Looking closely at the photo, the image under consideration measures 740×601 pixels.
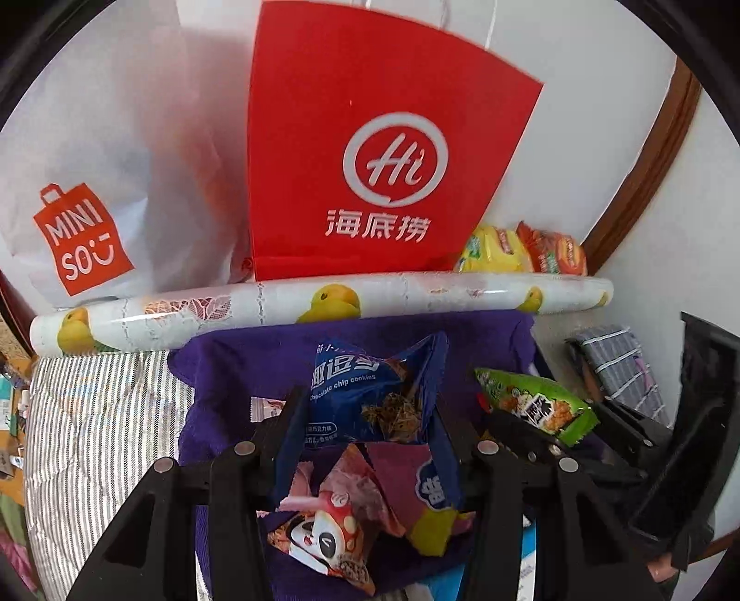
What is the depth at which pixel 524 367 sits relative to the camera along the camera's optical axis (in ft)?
0.90

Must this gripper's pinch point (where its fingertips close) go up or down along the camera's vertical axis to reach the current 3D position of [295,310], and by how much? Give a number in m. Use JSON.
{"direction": "up", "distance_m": 0.044}

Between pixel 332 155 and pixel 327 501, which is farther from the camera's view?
pixel 332 155

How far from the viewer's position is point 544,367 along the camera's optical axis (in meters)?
0.27

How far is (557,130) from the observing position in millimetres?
277

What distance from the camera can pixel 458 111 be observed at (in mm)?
162

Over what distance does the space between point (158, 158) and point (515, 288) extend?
358mm

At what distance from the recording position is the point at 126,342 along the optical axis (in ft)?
0.59

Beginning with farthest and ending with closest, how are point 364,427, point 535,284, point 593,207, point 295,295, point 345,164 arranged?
point 593,207
point 535,284
point 295,295
point 345,164
point 364,427

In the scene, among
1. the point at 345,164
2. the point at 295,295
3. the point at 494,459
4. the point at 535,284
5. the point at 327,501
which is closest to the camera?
the point at 494,459

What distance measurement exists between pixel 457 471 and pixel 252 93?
0.22m

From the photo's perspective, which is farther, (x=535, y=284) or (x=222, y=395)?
(x=535, y=284)

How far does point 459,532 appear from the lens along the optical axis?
0.14m

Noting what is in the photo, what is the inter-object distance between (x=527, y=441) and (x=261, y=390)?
195 mm

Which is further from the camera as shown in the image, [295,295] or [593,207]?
[593,207]

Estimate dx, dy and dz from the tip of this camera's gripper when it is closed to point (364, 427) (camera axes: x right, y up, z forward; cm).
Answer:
(0.0, -0.6, -2.5)

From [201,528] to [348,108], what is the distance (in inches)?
10.63

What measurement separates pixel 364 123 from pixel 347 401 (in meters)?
0.18

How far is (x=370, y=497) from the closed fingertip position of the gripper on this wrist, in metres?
0.07

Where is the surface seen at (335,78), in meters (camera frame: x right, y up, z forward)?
(-0.019, 0.155, 0.131)

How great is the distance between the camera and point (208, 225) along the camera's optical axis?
0.21 metres

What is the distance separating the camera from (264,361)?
22.5 cm

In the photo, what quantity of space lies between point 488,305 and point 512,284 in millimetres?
47

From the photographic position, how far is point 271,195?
19.8 centimetres

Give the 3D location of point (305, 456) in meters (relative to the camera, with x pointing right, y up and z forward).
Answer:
(-0.045, -0.101, 0.194)

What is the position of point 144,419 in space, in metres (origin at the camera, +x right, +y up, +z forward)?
(-0.186, -0.082, 0.177)

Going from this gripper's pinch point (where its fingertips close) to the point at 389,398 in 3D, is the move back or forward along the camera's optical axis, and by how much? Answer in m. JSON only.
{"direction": "back", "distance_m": 0.024}
